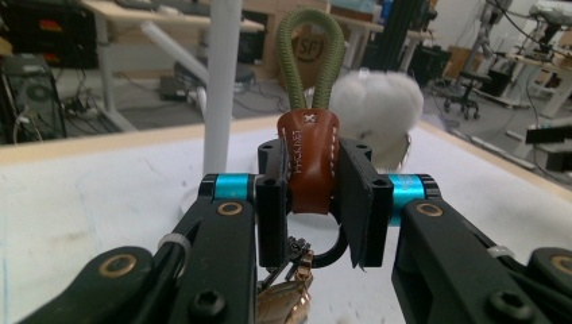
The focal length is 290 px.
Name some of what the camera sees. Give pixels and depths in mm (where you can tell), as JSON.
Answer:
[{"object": "clasp", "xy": [305, 262]}, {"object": "white upright post", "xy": [223, 87], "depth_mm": 219}]

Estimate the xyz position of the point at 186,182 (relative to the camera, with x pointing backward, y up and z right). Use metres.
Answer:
(-0.324, -0.023, -0.110)

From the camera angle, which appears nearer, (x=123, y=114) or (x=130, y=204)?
(x=130, y=204)

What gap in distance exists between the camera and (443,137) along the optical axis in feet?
2.013

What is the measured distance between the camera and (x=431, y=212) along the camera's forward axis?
7.3 cm

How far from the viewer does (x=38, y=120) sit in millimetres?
1314

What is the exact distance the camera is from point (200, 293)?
0.048m

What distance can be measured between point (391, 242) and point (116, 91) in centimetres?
227.4

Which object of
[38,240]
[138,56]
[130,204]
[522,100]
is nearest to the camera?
[38,240]

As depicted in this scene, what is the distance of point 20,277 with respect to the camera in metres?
0.202

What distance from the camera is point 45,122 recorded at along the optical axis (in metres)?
1.329

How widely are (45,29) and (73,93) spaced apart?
0.643 meters

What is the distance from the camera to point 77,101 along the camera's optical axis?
168.6 cm

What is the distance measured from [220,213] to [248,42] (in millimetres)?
2736

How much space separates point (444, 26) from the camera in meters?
3.846

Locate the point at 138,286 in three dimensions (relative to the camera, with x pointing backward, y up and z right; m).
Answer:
(-0.052, -0.022, -0.026)

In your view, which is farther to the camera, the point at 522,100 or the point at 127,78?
the point at 522,100

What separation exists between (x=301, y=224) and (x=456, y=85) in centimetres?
417.8
